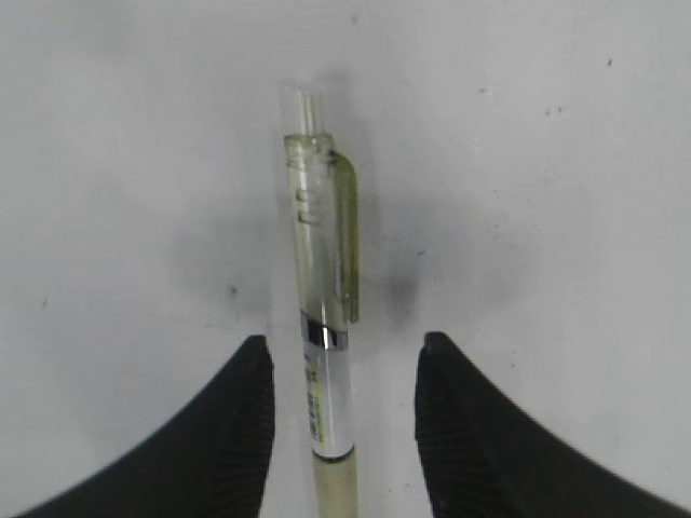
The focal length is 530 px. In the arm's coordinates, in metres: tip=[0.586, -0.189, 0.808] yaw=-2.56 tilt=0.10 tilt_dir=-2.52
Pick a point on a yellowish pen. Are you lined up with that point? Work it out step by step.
Yellowish pen: pixel (322, 324)
Spot straight below the gripper: (338, 328)
Offset right in the picture ≈ -0.004 m
Offset up in the picture ≈ 0.001 m
Picture right, in the arm's axes = (cos(yaw), sin(yaw)) = (cos(-2.56), sin(-2.56)) = (-0.836, -0.549)
Picture up, in the arm's axes = (-sin(yaw), cos(yaw)) = (0.549, -0.836)
Move = offset right × picture right + offset up × picture up = -0.004 × (-0.836, -0.549) + 0.001 × (0.549, -0.836) = (0.004, 0.001) m
Target = tip + move = (0.586, -0.189) + (0.004, 0.001) = (0.590, -0.188) m
Length of the move = √(0.004² + 0.001²) = 0.004 m
Lined up (within 0.02 m)? 0.004 < 0.02, so yes
